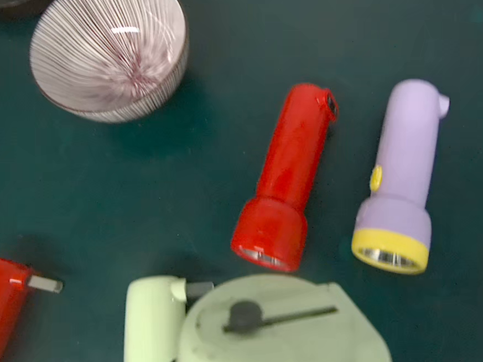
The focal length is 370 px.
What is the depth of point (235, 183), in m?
0.29
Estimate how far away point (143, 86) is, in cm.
30.9
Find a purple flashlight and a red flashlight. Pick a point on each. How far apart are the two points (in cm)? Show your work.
Purple flashlight: at (393, 226), depth ~ 22.7 cm
Red flashlight: at (271, 228), depth ~ 23.4 cm
Difference across the image ~ 7.4 cm
Depth difference = 23.4 - 22.7 = 0.7 cm
Distance = sqrt(difference across the image**2 + depth difference**2) = sqrt(7.4**2 + 0.7**2) = 7.4 cm
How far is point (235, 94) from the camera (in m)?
0.32
